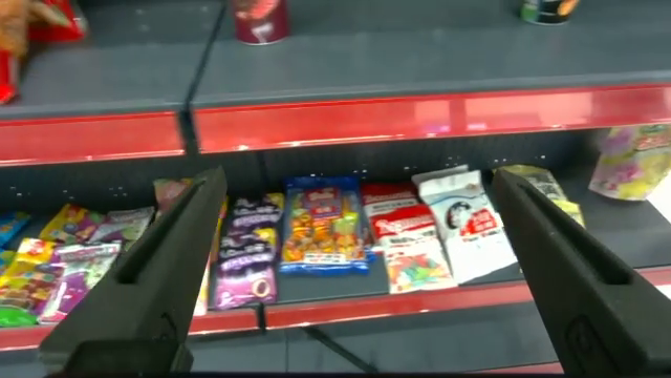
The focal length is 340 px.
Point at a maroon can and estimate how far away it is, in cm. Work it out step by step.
Pixel: (268, 19)
Edges: (235, 22), (287, 22)
Size in the image = 287 − 235 = 52 px
Actual size ≈ 5.9 cm
Depth = focal length × actual size ÷ size in the image = 340 × 5.9 ÷ 52 = 38.6 cm
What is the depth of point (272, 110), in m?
0.312
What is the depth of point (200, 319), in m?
0.606
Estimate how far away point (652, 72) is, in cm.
33.4
